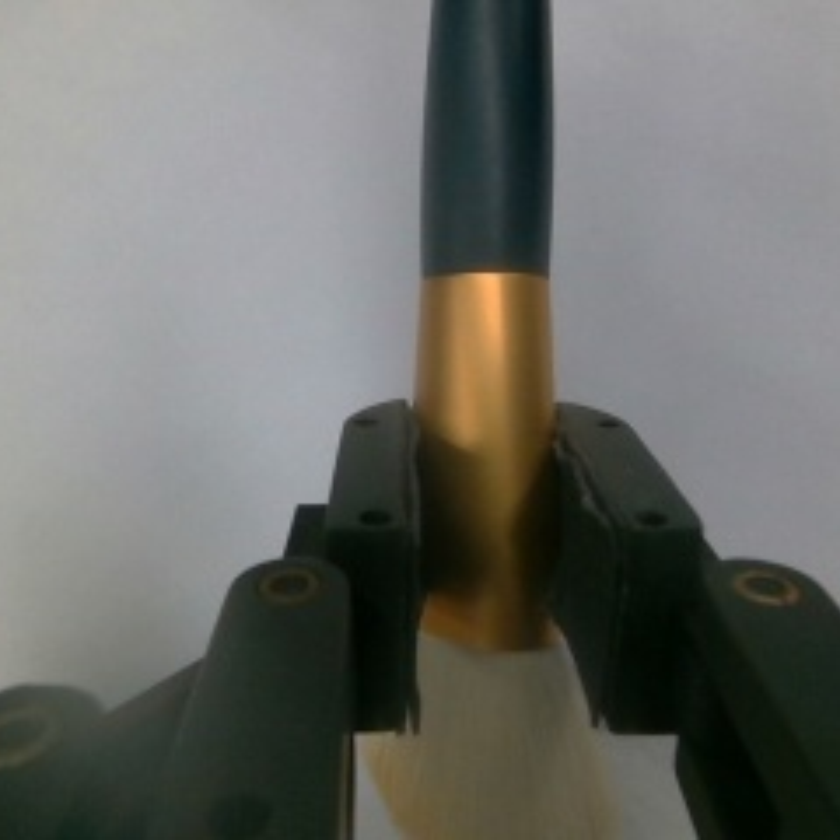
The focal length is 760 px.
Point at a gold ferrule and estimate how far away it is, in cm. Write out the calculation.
Location: (481, 393)
Opposite edges: (480, 274), (489, 648)
Span in the image = sqrt((489 - 480)^2 + (648 - 274)^2) = 374 px
True span ≈ 3.9 cm
Depth = focal length * true span / span in the image = 760 * 3.9 / 374 = 7.9 cm
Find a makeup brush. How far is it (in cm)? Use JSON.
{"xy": [491, 775], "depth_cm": 7.6}
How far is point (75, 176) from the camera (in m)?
0.17
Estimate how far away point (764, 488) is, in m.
0.14
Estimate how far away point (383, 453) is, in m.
0.08
